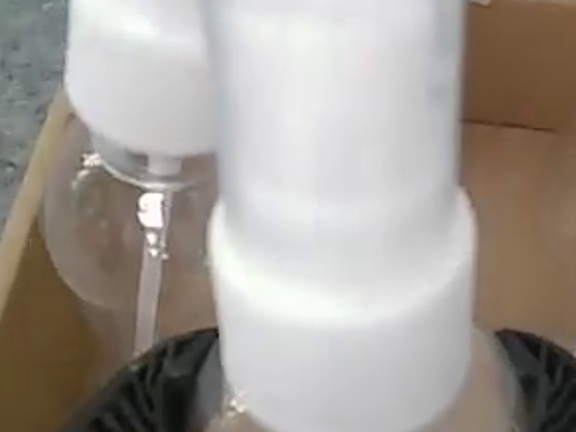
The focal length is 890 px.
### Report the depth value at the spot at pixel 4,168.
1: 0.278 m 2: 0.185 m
1

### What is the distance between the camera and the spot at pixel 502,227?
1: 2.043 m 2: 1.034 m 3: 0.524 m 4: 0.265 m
4

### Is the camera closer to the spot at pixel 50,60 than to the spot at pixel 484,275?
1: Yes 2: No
2

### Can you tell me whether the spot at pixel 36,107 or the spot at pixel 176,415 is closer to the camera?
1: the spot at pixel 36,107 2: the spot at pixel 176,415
2

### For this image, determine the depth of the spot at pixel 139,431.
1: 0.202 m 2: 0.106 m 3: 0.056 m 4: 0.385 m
2

